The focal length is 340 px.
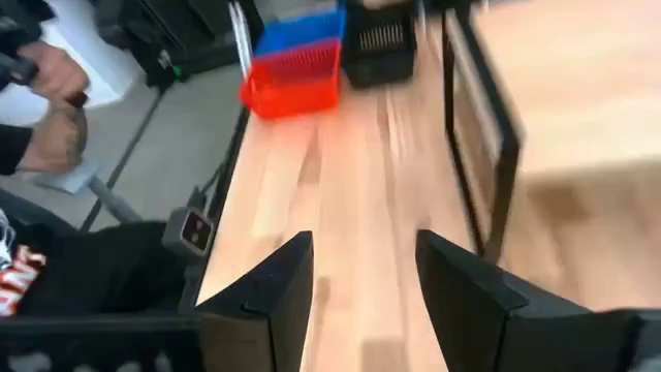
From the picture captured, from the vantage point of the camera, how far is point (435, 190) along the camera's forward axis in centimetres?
37.9

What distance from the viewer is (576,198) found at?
0.326 metres

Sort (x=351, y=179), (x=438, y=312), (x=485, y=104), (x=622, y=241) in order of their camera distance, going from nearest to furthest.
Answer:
(x=438, y=312) < (x=485, y=104) < (x=622, y=241) < (x=351, y=179)

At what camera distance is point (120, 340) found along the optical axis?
0.117 ft

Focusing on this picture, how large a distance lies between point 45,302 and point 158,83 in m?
0.515

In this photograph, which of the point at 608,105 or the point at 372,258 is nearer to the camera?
the point at 608,105

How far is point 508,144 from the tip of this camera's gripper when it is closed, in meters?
0.102

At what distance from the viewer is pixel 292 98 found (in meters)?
0.517

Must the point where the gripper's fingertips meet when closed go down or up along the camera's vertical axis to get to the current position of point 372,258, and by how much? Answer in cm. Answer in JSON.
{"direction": "down", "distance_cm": 5.5}

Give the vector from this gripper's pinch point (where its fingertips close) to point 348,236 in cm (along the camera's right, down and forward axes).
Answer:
(0.1, 3.5, 26.5)

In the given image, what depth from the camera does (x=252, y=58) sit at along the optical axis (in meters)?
0.643

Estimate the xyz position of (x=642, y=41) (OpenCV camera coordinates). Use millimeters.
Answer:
(200, -96, 220)

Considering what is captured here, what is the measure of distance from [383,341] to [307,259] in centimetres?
24.6

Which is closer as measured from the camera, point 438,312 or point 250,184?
point 438,312

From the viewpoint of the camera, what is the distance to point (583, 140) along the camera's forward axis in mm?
189

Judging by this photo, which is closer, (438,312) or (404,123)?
(438,312)

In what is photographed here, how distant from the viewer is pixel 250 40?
2.171 feet

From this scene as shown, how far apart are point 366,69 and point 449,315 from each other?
46.2 centimetres

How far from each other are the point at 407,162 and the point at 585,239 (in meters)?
0.194

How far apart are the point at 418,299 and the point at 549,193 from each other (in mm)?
171

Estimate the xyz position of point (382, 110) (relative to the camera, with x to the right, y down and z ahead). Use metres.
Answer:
(0.064, -0.113, 0.491)

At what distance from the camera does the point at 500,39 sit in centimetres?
26.4

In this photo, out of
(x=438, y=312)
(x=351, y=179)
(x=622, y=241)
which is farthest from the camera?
(x=351, y=179)

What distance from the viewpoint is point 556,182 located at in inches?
7.41

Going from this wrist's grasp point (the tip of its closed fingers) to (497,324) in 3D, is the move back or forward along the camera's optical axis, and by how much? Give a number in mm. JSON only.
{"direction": "back", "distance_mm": 47}

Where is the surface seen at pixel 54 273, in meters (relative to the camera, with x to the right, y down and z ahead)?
(-0.447, 0.134, 0.527)

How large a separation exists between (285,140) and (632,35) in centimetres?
40.0
